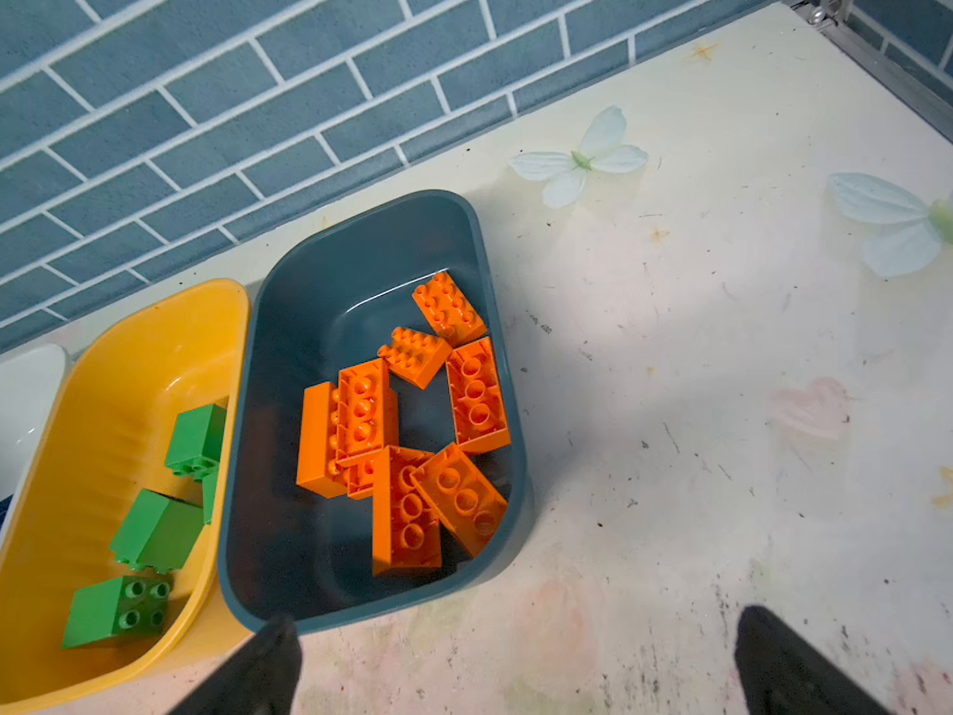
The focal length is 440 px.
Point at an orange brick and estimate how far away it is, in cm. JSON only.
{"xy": [451, 482], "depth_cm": 25.3}
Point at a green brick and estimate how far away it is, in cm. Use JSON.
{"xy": [119, 608], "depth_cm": 26.7}
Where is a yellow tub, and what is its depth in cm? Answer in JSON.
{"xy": [163, 365], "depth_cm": 37.2}
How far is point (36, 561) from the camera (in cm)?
27.9
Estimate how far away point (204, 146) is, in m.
0.422
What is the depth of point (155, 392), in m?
0.378
